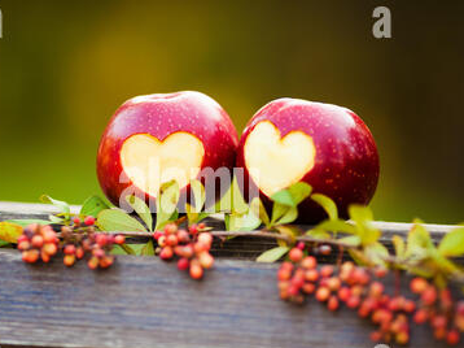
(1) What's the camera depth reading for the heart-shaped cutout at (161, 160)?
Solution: 378 mm.
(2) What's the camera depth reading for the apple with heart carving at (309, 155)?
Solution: 360 mm.
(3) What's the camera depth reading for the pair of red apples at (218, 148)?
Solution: 385 mm.
